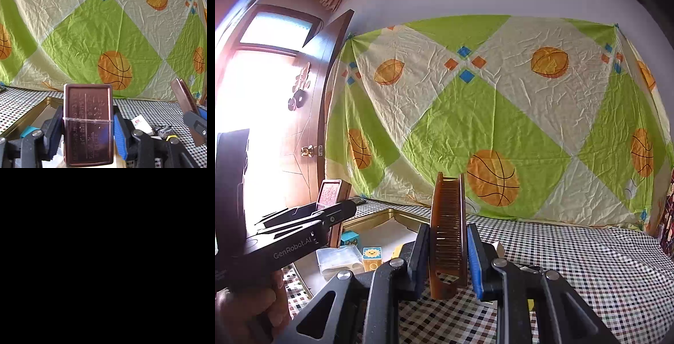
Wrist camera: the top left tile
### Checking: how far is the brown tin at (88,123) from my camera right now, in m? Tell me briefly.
Relative to the camera, the brown tin at (88,123) sits at a depth of 0.097 metres.

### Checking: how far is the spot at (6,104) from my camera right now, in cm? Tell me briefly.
The spot at (6,104) sits 31.5 centimetres from the camera.

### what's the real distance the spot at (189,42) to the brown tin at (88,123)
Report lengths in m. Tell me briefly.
The estimated distance from the brown tin at (88,123) to the spot at (189,42) is 0.715 metres.

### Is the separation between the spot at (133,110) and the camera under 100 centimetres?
yes

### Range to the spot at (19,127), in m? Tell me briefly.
The spot at (19,127) appears at a camera distance of 0.194 metres.

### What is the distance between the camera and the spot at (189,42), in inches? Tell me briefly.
The spot at (189,42) has a depth from the camera of 21.7 inches.

